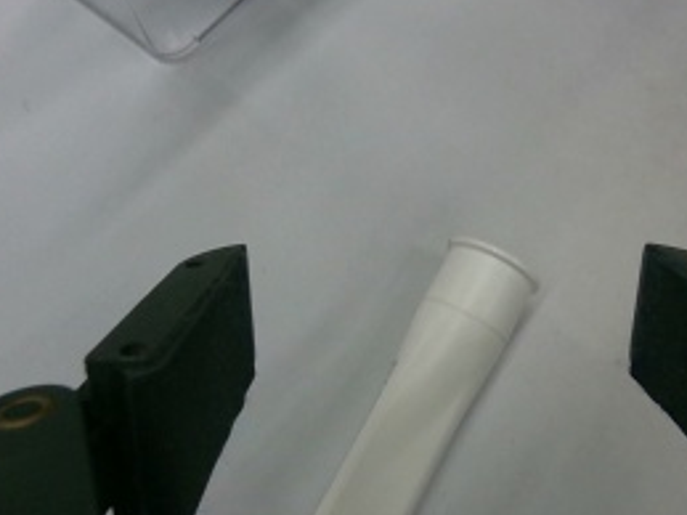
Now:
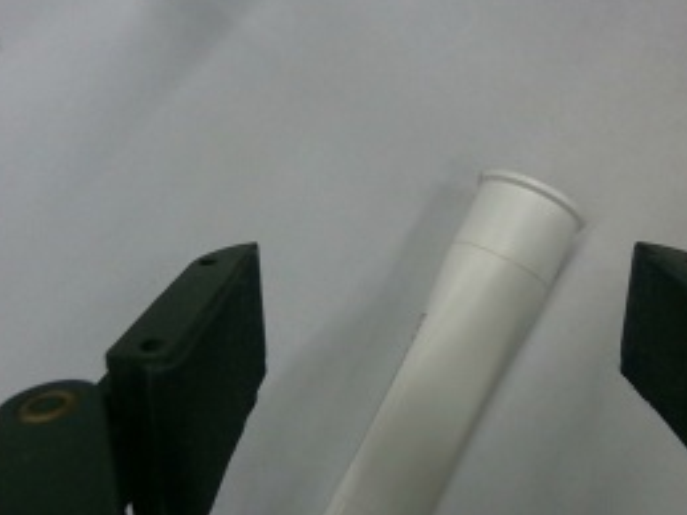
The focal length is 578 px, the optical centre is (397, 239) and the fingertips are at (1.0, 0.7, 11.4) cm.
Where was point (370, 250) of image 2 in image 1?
[348, 304]
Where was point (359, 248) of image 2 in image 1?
[339, 301]
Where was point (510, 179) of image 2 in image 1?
[475, 246]
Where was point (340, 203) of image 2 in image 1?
[323, 260]
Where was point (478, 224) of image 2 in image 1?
[446, 283]
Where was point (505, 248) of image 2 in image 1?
[469, 305]
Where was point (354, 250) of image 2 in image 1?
[334, 303]
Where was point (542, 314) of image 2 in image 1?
[501, 365]
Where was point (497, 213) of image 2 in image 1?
[462, 275]
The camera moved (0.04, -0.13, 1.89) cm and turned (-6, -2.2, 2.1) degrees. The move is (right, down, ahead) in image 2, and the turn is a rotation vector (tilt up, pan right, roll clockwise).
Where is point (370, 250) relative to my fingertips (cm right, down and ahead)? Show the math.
Match in image 1: (348, 304)
Lens distortion: small
Corrected for the turn = (348, 304) rotated by (6, 2.2, -2.1) degrees = (372, 244)
Parallax in y = 244 - 250 = -6 px, too small to triangulate
Depth by eye: about 14.6 cm
Right of the camera = (x - centre x) * depth / focal length = (370 - 397) * 14.6 / 578 = -0.7 cm
Down from the camera = (y - centre y) * depth / focal length = (250 - 239) * 14.6 / 578 = 0.3 cm
Offset = (right, down, depth) - fingertips = (-0.7, 0.3, 14.6) - (1.0, 0.7, 11.4) = (-1.7, -0.4, 3.2) cm
Would closing now pinch that exact spot? no
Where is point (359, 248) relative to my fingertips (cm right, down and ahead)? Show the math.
Match in image 1: (339, 301)
Lens distortion: small
Corrected for the turn = (339, 301) rotated by (6, 2.2, -2.1) degrees = (363, 242)
Parallax in y = 242 - 248 = -6 px, too small to triangulate
Depth by eye: about 14.6 cm
Right of the camera = (x - centre x) * depth / focal length = (359 - 397) * 14.6 / 578 = -1.0 cm
Down from the camera = (y - centre y) * depth / focal length = (248 - 239) * 14.6 / 578 = 0.2 cm
Offset = (right, down, depth) - fingertips = (-1.0, 0.2, 14.6) - (1.0, 0.7, 11.4) = (-2.0, -0.5, 3.2) cm
Would closing now pinch that exact spot? no
